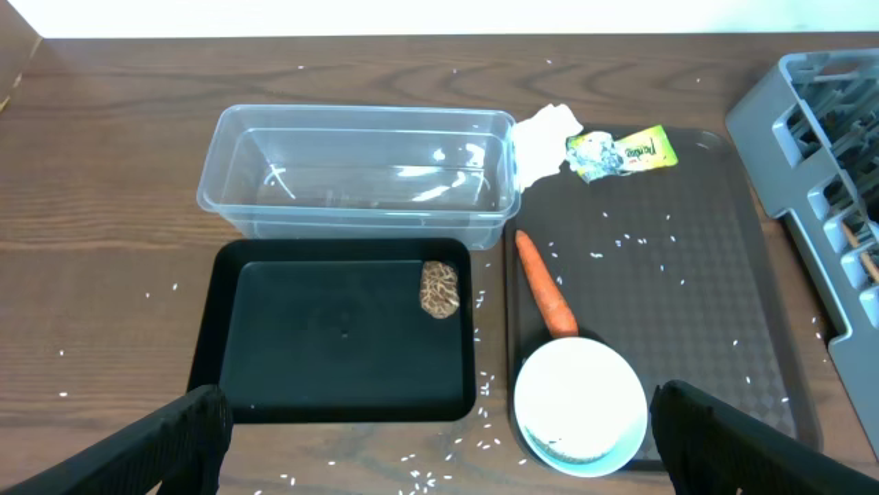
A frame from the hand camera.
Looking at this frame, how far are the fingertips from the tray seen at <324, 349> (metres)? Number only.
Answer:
0.399
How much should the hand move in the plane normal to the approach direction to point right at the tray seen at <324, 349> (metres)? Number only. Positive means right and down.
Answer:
(-0.124, 0.230)
